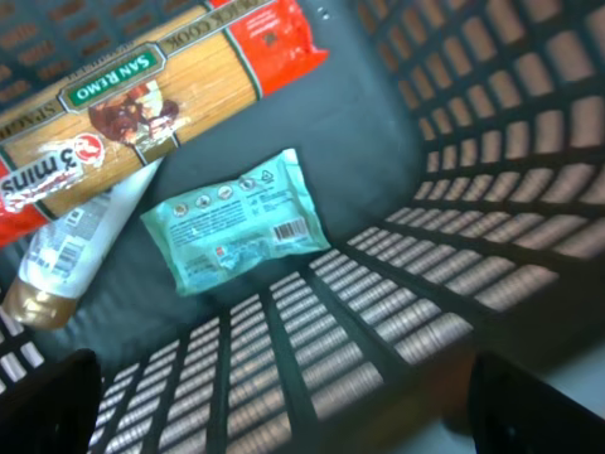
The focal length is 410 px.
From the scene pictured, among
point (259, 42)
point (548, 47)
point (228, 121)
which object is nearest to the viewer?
point (548, 47)

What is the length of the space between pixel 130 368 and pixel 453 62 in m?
0.33

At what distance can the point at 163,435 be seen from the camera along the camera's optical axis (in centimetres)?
18.7

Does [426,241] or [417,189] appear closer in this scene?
[426,241]

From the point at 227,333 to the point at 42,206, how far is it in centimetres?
15.5

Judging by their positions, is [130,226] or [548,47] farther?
[130,226]

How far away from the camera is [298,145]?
0.35 meters

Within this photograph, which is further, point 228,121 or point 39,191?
point 228,121

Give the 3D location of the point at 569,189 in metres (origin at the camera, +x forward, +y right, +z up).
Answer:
(0.200, 0.126, 0.018)

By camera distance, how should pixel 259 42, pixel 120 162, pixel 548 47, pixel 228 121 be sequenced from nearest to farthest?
1. pixel 548 47
2. pixel 120 162
3. pixel 259 42
4. pixel 228 121

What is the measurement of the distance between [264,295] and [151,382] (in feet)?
0.34

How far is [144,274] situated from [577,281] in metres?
0.30

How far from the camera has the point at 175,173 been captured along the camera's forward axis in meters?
0.34

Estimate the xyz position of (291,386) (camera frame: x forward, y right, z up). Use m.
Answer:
(0.172, -0.005, -0.067)

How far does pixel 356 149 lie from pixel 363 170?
20mm

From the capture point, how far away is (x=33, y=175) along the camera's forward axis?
26.5 cm

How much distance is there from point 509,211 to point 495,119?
0.242 feet

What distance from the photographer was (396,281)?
8.64 inches

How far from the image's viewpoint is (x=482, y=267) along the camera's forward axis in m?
0.19

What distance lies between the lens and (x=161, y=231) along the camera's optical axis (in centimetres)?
33.1

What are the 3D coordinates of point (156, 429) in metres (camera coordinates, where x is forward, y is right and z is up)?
(0.197, -0.072, -0.100)

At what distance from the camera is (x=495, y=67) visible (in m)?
0.25

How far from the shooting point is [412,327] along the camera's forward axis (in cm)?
16.9
